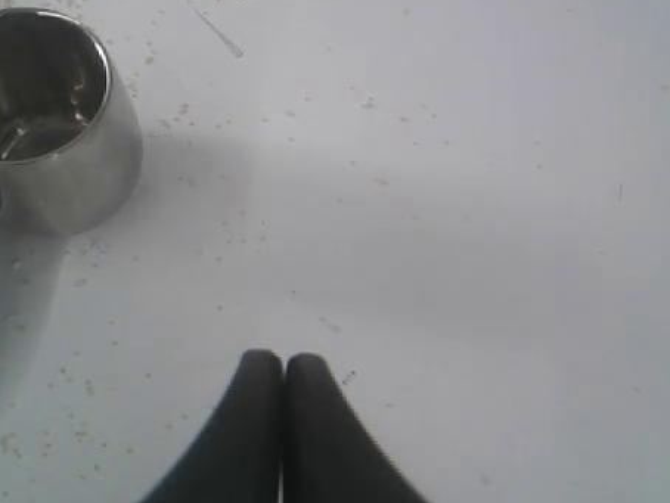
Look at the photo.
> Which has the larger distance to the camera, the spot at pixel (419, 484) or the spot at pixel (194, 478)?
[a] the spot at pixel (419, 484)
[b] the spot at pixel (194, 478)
[a]
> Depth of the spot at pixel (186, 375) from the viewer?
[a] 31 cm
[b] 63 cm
[a]
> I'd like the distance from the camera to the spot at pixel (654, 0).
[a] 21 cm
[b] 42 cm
[b]
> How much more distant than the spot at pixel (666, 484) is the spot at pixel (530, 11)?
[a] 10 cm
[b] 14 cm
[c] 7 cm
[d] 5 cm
[a]
